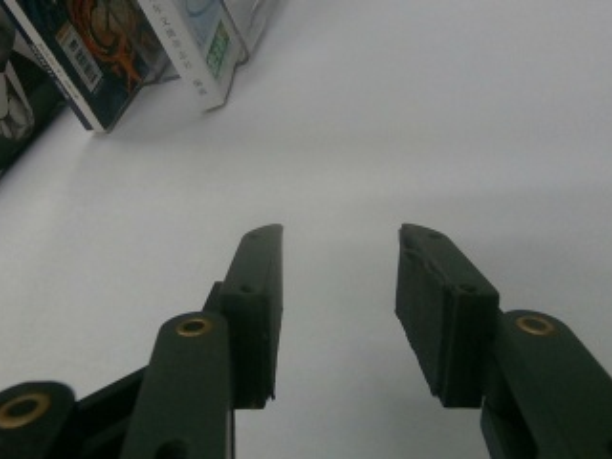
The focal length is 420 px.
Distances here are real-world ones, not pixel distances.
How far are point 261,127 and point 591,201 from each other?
15.9 centimetres

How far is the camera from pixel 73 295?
20.2 centimetres

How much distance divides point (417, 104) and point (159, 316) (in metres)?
0.153

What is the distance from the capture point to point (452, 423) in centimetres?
11.8

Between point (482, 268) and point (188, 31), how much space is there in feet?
0.618

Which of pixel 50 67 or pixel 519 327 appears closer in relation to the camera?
pixel 519 327

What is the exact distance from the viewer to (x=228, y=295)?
74mm

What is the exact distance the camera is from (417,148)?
185 millimetres

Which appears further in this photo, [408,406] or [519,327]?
[408,406]

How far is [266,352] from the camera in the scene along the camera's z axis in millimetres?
76

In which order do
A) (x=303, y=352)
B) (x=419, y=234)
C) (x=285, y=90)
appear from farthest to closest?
(x=285, y=90) > (x=303, y=352) > (x=419, y=234)

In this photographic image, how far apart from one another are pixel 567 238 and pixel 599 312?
0.090 ft

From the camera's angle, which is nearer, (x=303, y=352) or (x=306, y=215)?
(x=303, y=352)

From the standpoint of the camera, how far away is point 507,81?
0.619 ft

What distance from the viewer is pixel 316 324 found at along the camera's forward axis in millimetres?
152

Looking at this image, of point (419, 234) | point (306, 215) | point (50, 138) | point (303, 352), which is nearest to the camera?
point (419, 234)

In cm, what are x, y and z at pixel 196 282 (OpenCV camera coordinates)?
(-4.8, 2.3, 18.3)

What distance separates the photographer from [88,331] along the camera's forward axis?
18.6cm

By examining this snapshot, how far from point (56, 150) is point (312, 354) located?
26.7 centimetres

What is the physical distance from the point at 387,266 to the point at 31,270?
0.195 metres

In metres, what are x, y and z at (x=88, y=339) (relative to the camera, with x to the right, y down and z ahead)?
(-0.097, 0.049, 0.183)

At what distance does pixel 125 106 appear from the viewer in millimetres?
303

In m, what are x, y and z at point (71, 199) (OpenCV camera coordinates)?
(-0.146, -0.018, 0.257)
